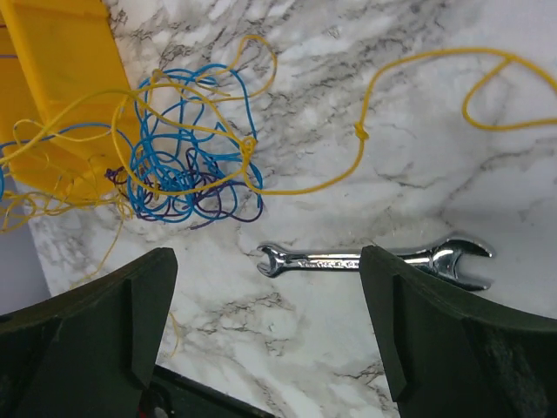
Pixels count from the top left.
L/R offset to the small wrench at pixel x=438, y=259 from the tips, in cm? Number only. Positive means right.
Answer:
8.5
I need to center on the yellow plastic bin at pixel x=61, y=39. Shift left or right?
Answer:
left
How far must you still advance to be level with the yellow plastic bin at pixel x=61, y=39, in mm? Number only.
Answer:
185
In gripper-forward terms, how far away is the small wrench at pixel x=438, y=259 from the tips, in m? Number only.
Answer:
0.010
